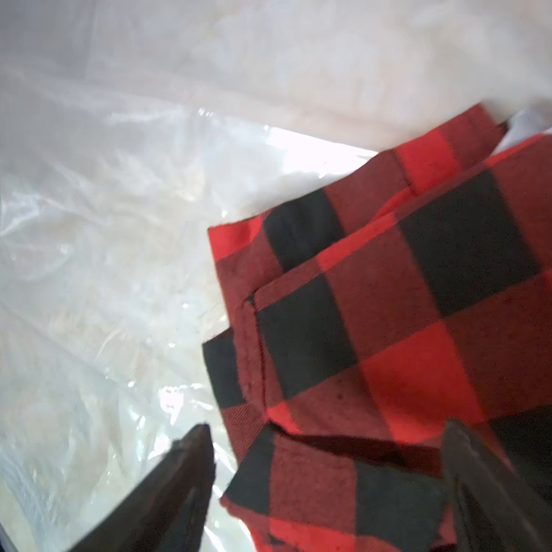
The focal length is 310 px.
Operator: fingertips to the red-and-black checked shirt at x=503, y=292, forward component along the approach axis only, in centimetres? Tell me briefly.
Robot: Looks like 5.0 cm.
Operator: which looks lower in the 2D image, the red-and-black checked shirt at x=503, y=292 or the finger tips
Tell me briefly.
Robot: The finger tips are lower in the 2D image.
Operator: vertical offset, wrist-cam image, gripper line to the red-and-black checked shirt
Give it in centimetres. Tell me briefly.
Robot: 2.3 cm up in the tool frame.
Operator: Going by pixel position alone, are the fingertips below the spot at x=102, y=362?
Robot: Yes.
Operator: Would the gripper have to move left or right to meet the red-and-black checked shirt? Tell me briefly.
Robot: Hmm, right.
